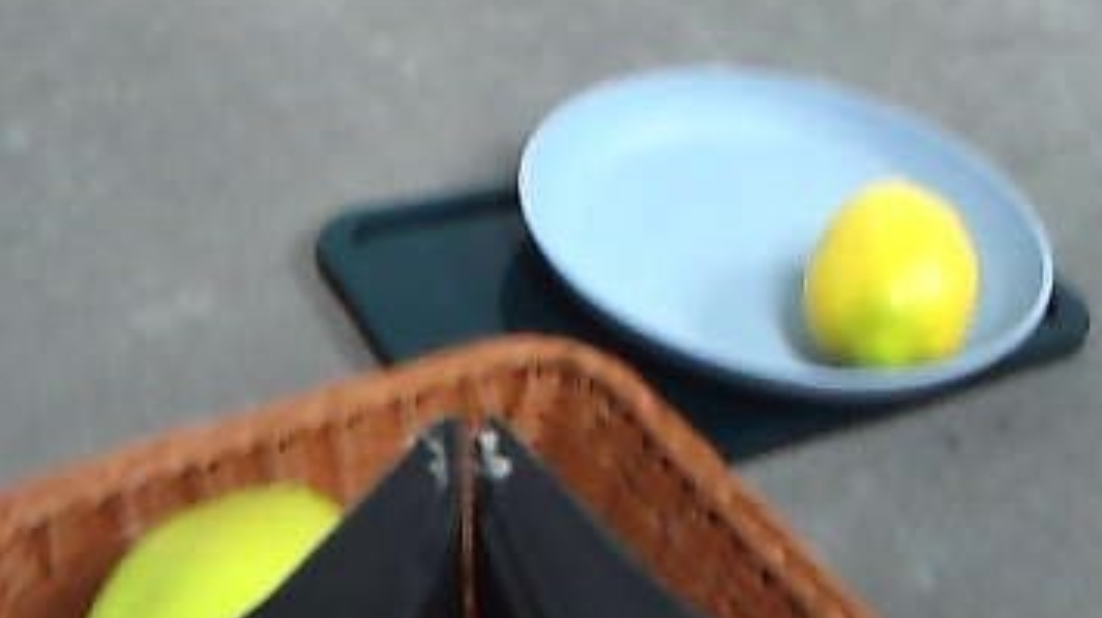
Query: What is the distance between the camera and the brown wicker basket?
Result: Roughly 0.33m
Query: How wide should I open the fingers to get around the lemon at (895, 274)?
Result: Roughly 0.06m
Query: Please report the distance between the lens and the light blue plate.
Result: Roughly 0.60m
